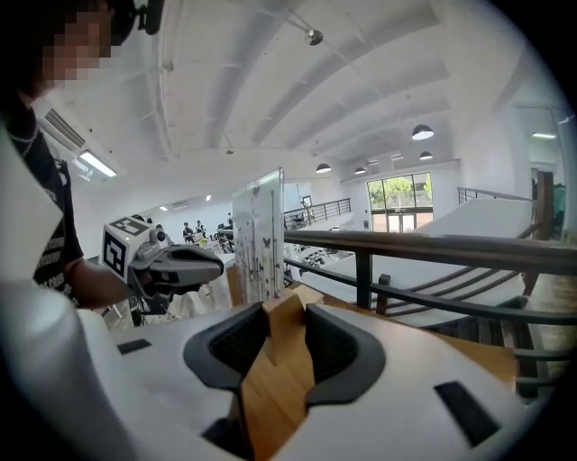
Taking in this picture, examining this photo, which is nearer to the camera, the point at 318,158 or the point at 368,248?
the point at 368,248

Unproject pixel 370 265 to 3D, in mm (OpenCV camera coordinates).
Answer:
(335, 120, 494)

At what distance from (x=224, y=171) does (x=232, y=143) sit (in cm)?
98.0

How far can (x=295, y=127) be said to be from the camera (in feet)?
12.019

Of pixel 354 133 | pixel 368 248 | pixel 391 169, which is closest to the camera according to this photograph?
pixel 368 248

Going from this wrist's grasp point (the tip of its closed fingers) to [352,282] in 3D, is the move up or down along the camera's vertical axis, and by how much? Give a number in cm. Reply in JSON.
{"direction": "down", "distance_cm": 16.3}

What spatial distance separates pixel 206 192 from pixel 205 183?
0.288 metres

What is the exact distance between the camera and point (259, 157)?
439.3 centimetres

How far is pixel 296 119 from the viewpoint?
3.252m

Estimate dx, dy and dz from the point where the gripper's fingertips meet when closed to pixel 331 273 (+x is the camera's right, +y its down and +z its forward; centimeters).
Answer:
(23.8, 14.9, 58.6)

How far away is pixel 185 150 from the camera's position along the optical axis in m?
3.021

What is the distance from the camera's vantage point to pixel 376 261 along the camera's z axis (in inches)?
76.16

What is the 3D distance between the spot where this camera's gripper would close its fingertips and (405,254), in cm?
45.5

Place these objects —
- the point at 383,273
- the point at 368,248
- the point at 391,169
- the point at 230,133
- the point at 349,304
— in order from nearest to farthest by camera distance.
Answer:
the point at 368,248, the point at 349,304, the point at 383,273, the point at 230,133, the point at 391,169

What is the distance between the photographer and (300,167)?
5255mm

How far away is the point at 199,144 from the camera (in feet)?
10.153

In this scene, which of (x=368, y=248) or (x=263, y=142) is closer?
(x=368, y=248)

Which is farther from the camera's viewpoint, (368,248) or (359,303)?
(359,303)

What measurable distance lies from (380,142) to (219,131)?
5.694 meters

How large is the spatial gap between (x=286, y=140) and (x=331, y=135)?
1.619m

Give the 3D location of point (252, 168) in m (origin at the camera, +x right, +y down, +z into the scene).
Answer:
(-1.214, -2.323, 4.393)

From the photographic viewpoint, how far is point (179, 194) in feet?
11.031

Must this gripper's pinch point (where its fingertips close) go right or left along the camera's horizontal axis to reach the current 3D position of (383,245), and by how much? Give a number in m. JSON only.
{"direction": "right", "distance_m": 0.331}

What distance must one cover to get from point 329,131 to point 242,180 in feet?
11.100

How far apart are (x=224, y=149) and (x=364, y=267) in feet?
16.252

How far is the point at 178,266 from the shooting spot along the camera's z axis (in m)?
0.154

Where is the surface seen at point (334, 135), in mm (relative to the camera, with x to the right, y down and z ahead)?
(1642, -3556, 4073)
